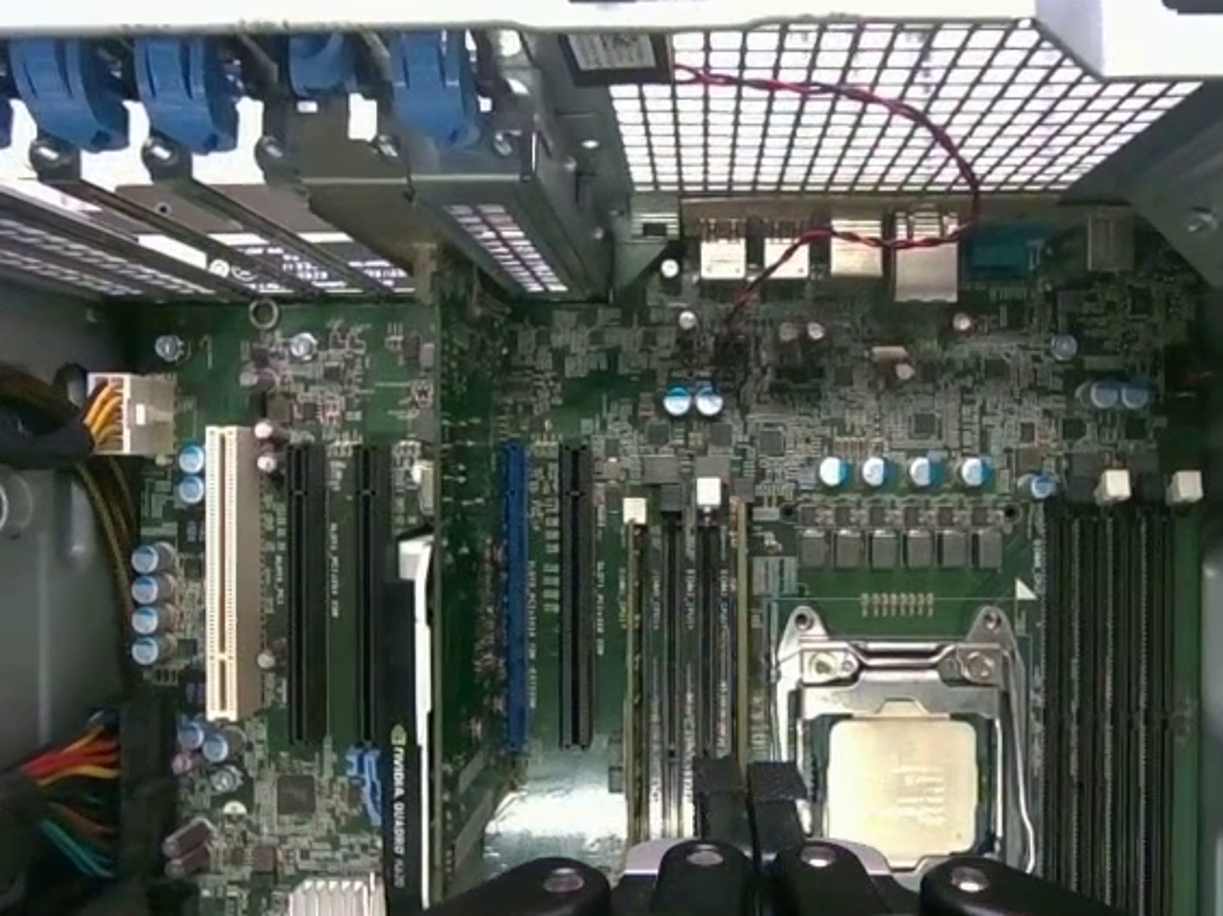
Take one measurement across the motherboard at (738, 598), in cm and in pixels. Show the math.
Physical size ≈ 31.4 cm
Edge pixels: (142, 631), (1195, 573)
Size in the image = √((1195 - 142)² + (631 - 573)²) = 1055 px
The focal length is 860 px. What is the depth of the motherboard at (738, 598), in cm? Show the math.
Depth = focal length · physical size / size in the image = 860 · 31.4 / 1055 = 25.6 cm
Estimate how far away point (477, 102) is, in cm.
14.4
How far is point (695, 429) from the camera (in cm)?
25.8
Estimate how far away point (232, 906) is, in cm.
26.0
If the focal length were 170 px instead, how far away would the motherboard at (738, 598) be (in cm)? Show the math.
Depth = focal length · physical size / size in the image = 170 · 31.4 / 1055 = 5.1 cm
